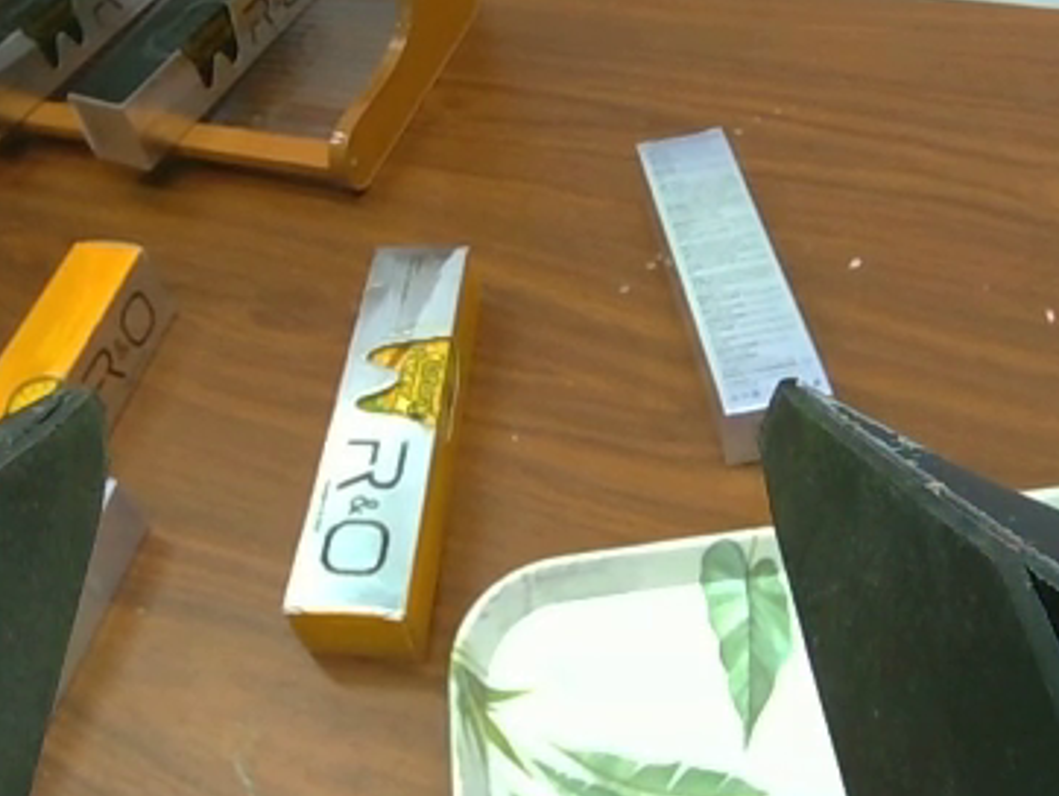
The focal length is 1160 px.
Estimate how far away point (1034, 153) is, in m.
0.57
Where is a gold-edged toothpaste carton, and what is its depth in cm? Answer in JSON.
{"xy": [364, 577], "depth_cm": 43.1}
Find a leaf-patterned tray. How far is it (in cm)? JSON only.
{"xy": [636, 706], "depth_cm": 41.4}
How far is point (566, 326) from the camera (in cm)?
54.7
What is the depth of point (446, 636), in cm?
45.1
